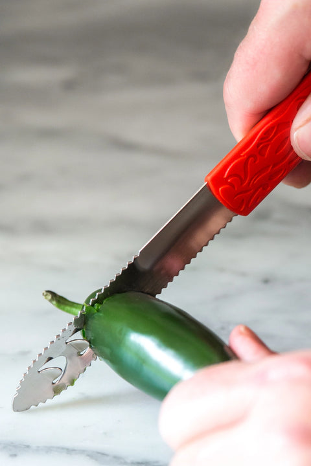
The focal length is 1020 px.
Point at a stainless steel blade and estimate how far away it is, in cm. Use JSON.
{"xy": [171, 246], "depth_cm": 46.0}
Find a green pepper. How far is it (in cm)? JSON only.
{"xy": [147, 339], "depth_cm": 41.0}
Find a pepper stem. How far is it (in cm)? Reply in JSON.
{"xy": [62, 303], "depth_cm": 45.0}
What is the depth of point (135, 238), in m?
0.58
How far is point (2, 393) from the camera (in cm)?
44.9
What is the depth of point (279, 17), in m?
0.45
